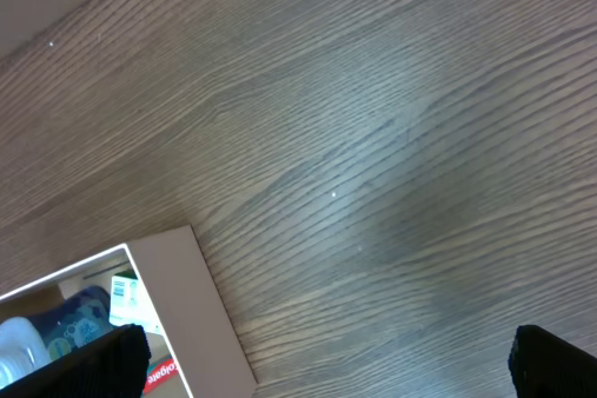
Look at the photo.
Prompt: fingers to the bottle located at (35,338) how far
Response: ~0.35 m.

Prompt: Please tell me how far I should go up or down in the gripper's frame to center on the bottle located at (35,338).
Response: 0.17 m down.

